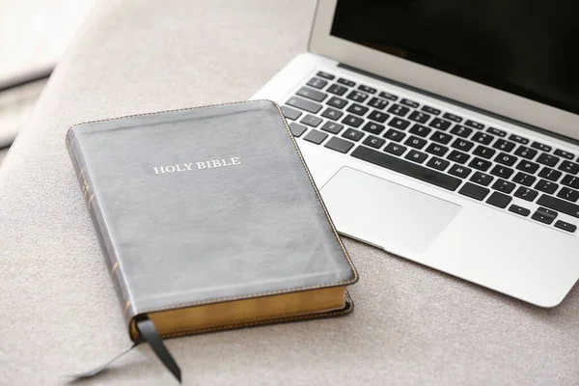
Query: Ignore everything else; how wide is the gray leather bible cover at x=206, y=207? A rough figure will do.
Result: The gray leather bible cover at x=206, y=207: about 15 cm.
Query: Is the book spine at x=99, y=226 or the laptop hinge at x=461, y=103 the nearer one?
Result: Closer: the book spine
